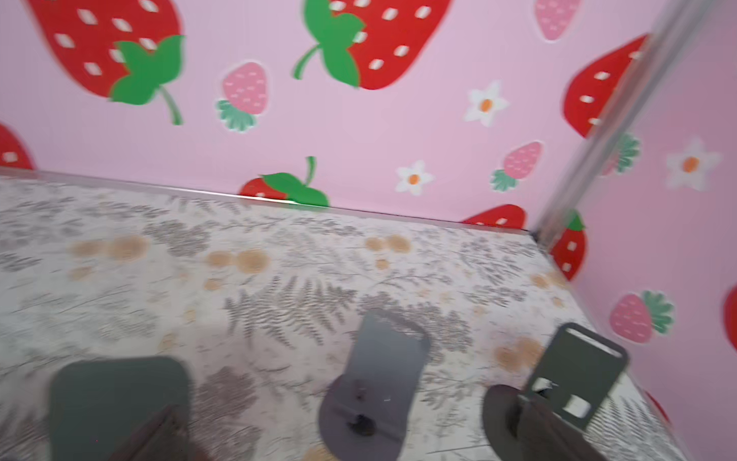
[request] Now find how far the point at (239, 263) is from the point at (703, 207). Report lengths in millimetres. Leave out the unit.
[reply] 572
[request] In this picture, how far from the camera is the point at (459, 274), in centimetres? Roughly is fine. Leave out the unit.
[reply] 51
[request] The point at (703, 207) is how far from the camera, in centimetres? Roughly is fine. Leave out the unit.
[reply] 44
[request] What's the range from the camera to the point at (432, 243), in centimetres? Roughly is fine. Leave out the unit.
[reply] 55
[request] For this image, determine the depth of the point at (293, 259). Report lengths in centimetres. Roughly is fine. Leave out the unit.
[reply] 45
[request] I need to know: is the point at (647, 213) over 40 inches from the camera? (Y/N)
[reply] N
